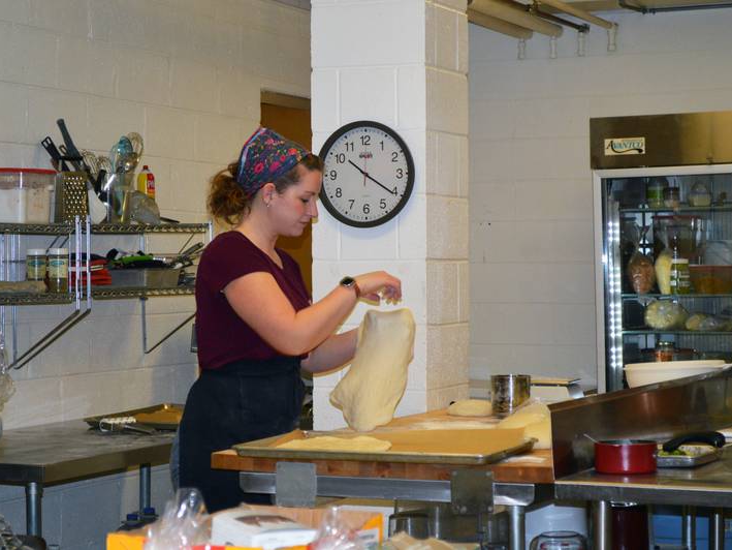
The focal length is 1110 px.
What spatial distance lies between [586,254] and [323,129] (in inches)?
112

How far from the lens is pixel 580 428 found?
245 cm

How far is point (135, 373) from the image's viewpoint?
483 centimetres

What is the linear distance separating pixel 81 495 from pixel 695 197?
312 cm

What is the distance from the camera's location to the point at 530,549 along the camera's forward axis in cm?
246

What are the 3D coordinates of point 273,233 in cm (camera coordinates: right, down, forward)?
(-23, -10, 275)

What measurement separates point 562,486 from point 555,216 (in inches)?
158

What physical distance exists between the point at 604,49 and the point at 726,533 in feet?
11.0

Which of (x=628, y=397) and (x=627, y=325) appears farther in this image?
(x=627, y=325)

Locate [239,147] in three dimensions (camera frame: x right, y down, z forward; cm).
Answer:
(-63, -63, 544)

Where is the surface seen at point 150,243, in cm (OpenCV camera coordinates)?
(-96, -14, 490)

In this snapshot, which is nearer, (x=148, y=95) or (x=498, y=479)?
(x=498, y=479)

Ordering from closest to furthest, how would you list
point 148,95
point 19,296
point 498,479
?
1. point 498,479
2. point 19,296
3. point 148,95

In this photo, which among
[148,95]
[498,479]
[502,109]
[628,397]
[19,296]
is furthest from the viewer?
[502,109]

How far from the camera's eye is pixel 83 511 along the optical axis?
14.9 feet

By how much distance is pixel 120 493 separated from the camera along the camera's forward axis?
4.76m

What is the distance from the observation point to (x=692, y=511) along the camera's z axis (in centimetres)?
324

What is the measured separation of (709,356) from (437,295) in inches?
92.0

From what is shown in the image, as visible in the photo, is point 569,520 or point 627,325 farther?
point 627,325

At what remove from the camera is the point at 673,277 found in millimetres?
5349

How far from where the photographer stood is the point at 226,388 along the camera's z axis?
8.77ft

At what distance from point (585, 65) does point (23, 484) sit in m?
3.87

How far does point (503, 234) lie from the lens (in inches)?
245
